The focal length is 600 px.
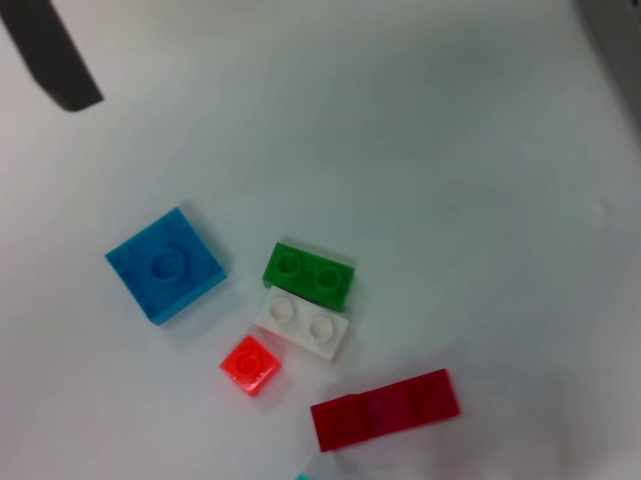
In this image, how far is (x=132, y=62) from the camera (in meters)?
0.258

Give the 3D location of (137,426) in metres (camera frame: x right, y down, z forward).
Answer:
(-0.065, 0.063, 0.210)

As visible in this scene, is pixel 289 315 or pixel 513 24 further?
pixel 513 24

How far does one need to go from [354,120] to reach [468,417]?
0.122 m

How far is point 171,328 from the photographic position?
0.724 ft

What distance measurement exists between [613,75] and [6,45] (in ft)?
0.816

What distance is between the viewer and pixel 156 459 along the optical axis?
0.206 m

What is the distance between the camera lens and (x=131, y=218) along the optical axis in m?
0.235

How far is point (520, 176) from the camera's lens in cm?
23.8

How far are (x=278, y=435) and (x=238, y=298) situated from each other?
51mm

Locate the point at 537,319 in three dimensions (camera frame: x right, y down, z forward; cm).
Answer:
(7.6, 2.7, 22.0)

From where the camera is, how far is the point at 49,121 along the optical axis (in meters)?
0.250

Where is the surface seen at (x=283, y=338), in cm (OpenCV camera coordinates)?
(-1.5, 3.4, 21.7)

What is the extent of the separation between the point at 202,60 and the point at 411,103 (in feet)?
0.294

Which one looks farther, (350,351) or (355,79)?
(355,79)

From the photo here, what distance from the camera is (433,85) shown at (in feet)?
0.826

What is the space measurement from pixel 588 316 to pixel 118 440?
171 millimetres

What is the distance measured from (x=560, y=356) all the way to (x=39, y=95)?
0.750 ft

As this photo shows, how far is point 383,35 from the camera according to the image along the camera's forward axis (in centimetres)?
26.0

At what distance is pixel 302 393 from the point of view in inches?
8.37
